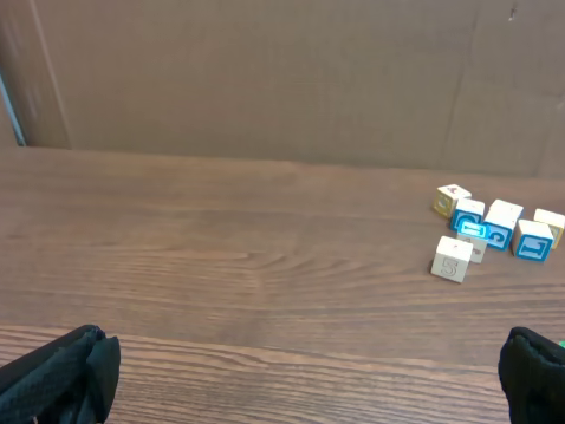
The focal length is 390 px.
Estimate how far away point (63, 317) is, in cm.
31.6
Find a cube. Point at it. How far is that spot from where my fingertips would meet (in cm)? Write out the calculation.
Where the fingertips would meet: at (292, 347), depth ≈ 9.5 cm
Cube: at (453, 248), depth ≈ 36.1 cm
Ahead = object depth - fingertip depth = 36.1 - 9.5 = 26.6 cm
Right of the fingertips ≈ 14.9 cm
Down from the fingertips ≈ 0.1 cm
Distance = sqrt(ahead^2 + right^2 + down^2) = sqrt(26.6^2 + 14.9^2 + 0.1^2) = 30.5 cm
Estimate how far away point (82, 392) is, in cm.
8.7
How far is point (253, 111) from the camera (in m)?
0.60
